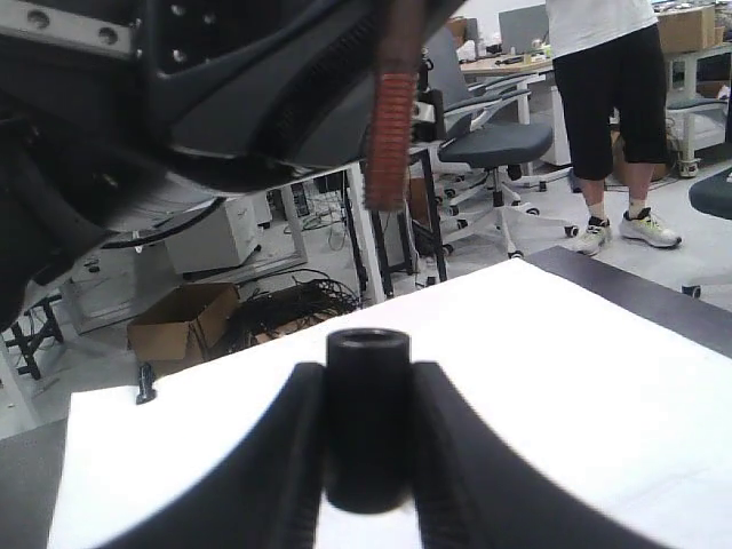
- the sleeve at pixel <368, 424> camera depth: 10.5 cm.
- camera depth of pixel <302, 80>: 13.5 cm.
- depth at pixel <349, 247>: 297.6 cm.
- camera range to pixel <555, 239>: 255.9 cm.
- depth to pixel <271, 469>: 7.7 cm.
